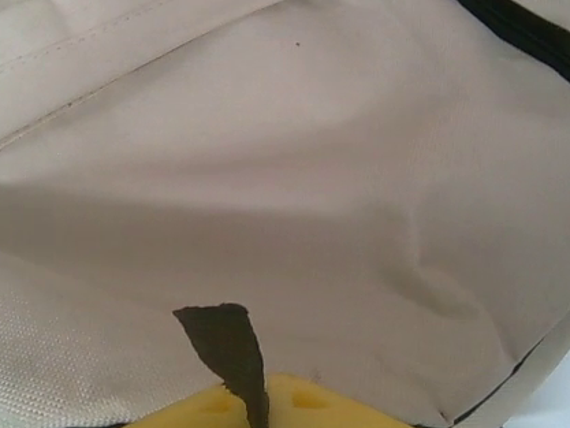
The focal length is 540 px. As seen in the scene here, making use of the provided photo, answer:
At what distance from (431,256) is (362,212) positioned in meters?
0.029

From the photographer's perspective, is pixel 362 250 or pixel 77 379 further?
pixel 362 250

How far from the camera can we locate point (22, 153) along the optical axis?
22.1cm

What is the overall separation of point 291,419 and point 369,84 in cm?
17.0

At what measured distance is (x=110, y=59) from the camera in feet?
0.732

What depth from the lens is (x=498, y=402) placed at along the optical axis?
188 mm

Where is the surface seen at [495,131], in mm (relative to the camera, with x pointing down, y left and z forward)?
(-32, -81, 213)

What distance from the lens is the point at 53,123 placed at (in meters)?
0.223

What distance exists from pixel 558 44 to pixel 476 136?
0.054m

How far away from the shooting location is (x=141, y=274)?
20.4 centimetres

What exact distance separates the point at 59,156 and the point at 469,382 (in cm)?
17.7

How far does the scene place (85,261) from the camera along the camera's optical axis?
205 mm

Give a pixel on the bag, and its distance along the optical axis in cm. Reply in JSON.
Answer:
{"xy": [267, 148], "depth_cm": 21.8}

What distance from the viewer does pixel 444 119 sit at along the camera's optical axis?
0.707 ft

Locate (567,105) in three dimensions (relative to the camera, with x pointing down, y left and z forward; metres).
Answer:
(-0.043, -0.111, 0.218)

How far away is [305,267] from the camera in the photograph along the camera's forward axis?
0.203 m
